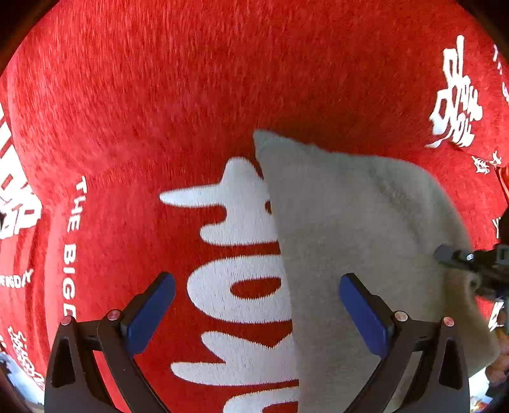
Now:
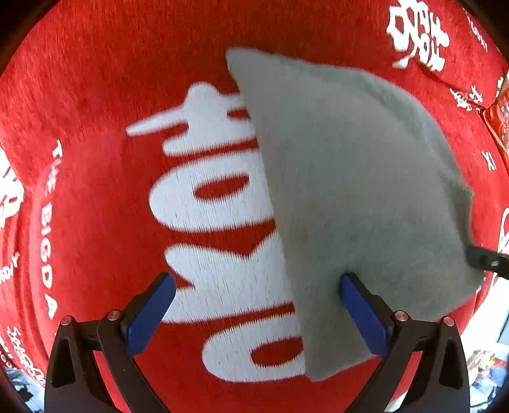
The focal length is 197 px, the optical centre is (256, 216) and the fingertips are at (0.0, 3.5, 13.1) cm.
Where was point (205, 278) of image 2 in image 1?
[235, 358]
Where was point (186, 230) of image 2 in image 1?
[221, 320]
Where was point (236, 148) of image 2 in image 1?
[271, 248]
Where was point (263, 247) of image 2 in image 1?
[285, 341]
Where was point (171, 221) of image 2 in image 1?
[208, 310]
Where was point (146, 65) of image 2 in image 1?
[186, 132]
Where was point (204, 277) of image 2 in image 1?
[234, 357]
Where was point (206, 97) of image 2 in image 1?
[245, 176]
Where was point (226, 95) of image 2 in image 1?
[264, 179]
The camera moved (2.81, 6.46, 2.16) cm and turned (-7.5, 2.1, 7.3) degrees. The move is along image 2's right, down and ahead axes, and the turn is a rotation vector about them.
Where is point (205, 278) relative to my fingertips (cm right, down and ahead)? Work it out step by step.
Match in image 1: (235, 358)
Lens distortion: too large to triangulate
Depth by eye: about 13.7 cm
Right of the camera: about -3.7 cm
Down from the camera: about 4.5 cm
From the fingertips = (right, down, depth) - fingertips = (-3.7, 4.5, 13.7) - (0.0, 3.5, 13.1) = (-3.7, 1.0, 0.6) cm
Between the fingers? maybe
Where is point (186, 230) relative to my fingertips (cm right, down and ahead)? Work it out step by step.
Match in image 1: (221, 320)
Lens distortion: too large to triangulate
Depth by eye: about 14.6 cm
Right of the camera: about -5.4 cm
Down from the camera: about 1.1 cm
From the fingertips = (right, down, depth) - fingertips = (-5.4, 1.1, 14.6) - (0.0, 3.5, 13.1) = (-5.4, -2.4, 1.5) cm
Between the fingers? no
